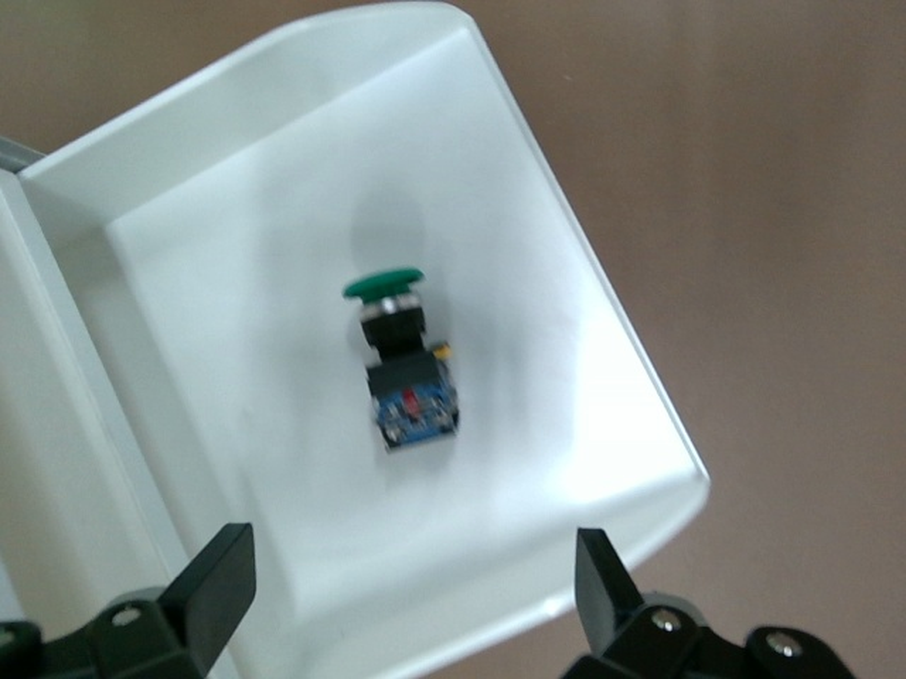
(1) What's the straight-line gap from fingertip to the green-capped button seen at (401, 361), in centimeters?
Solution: 9.7
